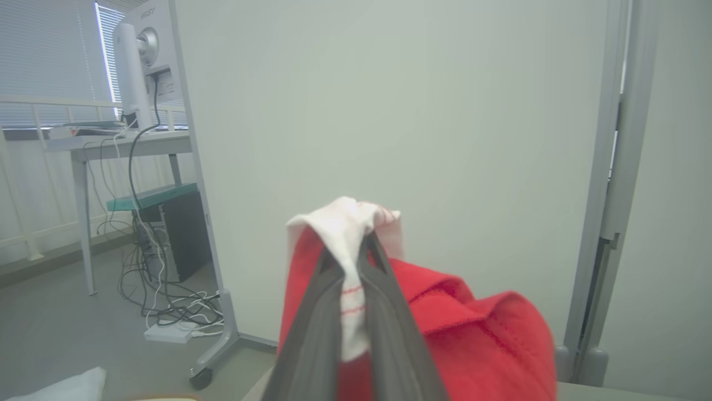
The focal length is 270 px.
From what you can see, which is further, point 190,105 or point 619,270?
point 190,105

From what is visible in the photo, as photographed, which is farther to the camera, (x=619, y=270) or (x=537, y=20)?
(x=619, y=270)

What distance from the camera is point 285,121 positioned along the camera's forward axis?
0.674 m

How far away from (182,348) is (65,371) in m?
0.392

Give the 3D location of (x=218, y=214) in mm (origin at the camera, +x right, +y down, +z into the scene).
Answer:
(-421, 1, 841)

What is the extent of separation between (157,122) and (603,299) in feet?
4.720

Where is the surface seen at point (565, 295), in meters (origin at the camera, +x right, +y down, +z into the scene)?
(0.443, 0.170, 0.559)

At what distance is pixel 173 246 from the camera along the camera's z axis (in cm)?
144.9

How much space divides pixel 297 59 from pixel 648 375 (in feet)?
3.409

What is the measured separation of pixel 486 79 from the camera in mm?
506

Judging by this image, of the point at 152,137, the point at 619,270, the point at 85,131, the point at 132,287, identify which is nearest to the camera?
the point at 619,270

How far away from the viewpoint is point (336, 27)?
0.568 m

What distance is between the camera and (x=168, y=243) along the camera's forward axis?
1.435m

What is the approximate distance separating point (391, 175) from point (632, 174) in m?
0.448

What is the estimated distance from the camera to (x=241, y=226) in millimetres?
820

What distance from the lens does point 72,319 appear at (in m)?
1.192

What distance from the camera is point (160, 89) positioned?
99.7cm
